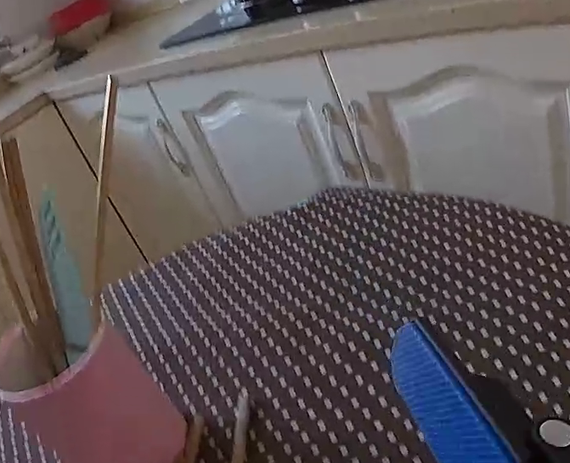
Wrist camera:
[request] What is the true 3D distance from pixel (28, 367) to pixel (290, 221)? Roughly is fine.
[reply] 0.27 metres
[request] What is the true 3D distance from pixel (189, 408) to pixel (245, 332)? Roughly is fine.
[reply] 0.07 metres
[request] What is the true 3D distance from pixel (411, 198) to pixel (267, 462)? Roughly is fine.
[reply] 0.25 metres
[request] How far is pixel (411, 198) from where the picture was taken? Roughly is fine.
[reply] 0.44 metres
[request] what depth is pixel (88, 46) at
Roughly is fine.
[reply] 1.59 metres
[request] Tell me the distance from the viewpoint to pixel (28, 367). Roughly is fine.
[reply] 0.28 metres
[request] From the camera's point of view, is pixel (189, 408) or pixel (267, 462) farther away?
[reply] pixel (189, 408)
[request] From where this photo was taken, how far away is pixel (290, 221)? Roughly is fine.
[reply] 0.48 metres
